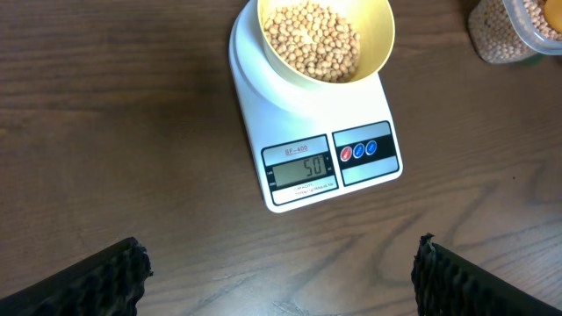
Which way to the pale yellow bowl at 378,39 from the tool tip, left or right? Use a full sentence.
Horizontally, the pale yellow bowl at 378,39 is offset from the gripper to the right.
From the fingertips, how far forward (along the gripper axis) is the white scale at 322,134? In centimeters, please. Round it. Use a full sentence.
The approach-axis offset between the TCP and the white scale at 322,134 is 19 cm.
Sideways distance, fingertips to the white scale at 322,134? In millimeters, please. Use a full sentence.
The left/right displacement of the white scale at 322,134 relative to the tool tip is 38 mm right.
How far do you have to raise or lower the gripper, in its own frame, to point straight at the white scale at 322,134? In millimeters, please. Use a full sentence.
The TCP, moving up or down in the gripper's frame to center on the white scale at 322,134, needs to go 29 mm down.
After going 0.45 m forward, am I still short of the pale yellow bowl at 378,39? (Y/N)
N
